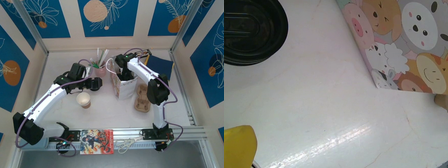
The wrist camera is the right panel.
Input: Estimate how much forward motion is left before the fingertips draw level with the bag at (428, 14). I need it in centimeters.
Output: 11.5
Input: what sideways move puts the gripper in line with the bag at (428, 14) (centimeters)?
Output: 6.8 right
